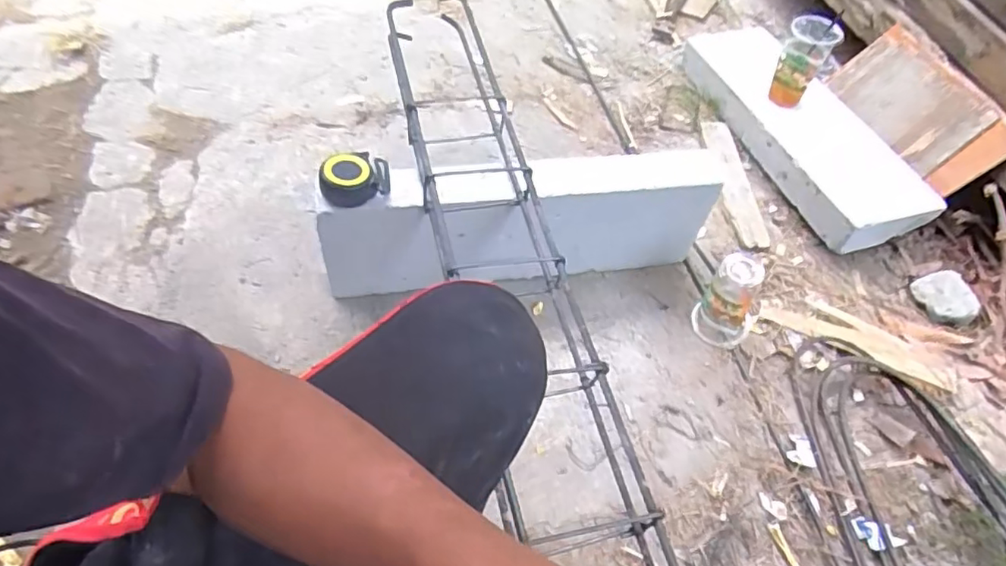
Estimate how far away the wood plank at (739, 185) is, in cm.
116.6
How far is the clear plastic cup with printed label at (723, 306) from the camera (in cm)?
89.6
